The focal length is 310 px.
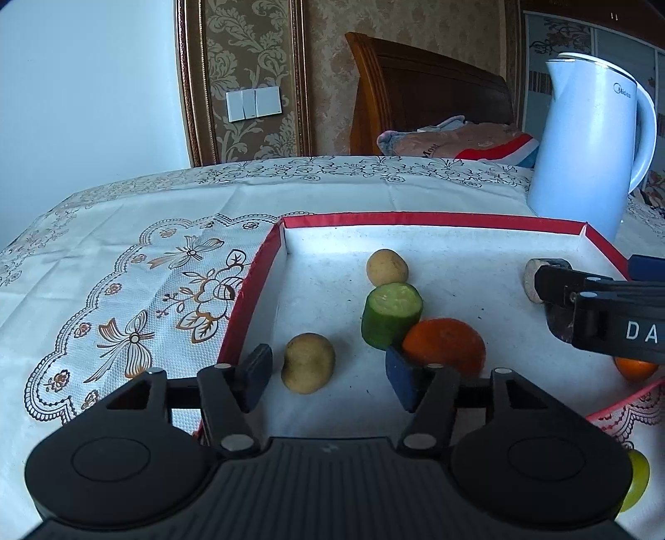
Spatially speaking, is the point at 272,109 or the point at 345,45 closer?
the point at 272,109

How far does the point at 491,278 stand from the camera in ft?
0.742

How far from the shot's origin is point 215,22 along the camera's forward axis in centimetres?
58.3

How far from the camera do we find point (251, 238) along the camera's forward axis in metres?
0.296

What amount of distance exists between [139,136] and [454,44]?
173.9cm

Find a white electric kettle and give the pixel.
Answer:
[586,141]

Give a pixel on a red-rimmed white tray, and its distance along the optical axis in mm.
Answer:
(432, 217), 250 mm

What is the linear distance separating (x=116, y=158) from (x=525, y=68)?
3782mm

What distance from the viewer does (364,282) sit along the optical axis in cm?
23.1

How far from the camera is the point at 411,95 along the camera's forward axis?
43.69 inches

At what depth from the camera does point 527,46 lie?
2153 mm

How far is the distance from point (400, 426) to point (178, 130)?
85.0cm

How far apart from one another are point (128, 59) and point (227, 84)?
0.302 meters

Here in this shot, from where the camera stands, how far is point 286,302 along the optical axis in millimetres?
214

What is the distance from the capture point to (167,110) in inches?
25.78

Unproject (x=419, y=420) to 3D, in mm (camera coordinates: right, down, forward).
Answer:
(22, 35, 69)

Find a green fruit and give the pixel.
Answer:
(638,480)

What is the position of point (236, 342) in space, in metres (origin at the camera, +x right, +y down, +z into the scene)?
(-0.047, 0.034, 0.152)

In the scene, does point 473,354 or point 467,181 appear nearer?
point 473,354

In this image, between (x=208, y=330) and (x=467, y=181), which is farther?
(x=467, y=181)
